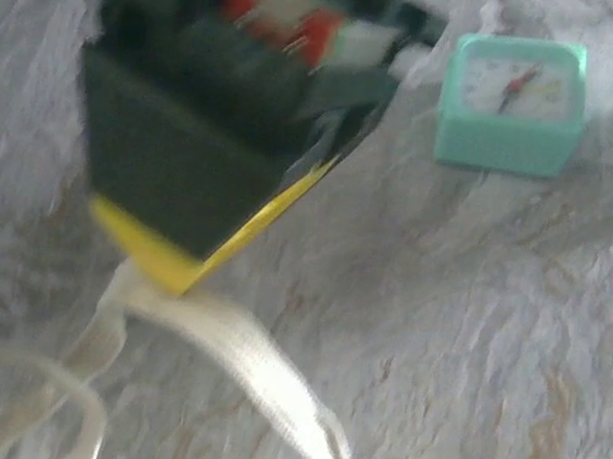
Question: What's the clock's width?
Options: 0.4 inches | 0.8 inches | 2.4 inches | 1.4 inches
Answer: 2.4 inches

